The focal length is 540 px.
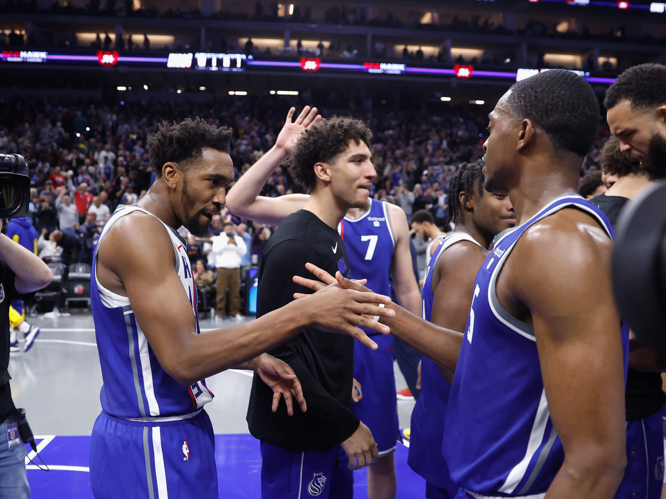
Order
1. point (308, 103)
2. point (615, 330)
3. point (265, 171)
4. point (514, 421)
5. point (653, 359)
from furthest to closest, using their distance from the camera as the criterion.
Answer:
point (308, 103) → point (265, 171) → point (653, 359) → point (514, 421) → point (615, 330)

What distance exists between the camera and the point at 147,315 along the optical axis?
1731 millimetres

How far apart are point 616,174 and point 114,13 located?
1014 inches

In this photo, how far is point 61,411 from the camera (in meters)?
5.18

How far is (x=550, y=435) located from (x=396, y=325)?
0.67m

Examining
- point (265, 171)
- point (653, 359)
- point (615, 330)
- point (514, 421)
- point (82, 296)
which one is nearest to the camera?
point (615, 330)

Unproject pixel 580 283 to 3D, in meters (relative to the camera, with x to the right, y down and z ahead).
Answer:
(0.52, 0.07, 1.12)

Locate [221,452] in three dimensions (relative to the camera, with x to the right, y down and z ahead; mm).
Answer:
(-896, 1632, 4311)

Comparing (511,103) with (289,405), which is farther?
(289,405)

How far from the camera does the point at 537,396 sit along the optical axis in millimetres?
1302

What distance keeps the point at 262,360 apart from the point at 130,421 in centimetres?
51

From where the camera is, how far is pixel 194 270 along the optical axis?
1027cm

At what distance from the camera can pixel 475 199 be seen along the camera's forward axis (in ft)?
8.76

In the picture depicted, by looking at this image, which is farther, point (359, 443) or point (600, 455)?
point (359, 443)

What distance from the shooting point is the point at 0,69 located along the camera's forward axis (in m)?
23.1

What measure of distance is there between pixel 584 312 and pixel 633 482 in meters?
1.46

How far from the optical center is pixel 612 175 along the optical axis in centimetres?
296

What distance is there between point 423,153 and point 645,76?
1951 centimetres

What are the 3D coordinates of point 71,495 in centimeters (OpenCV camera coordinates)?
(-174, 163, 358)

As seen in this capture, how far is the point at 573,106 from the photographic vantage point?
1.41 metres

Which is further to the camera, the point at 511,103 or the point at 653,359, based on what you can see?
the point at 653,359

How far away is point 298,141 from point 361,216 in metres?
0.80

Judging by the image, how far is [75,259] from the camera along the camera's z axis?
439 inches
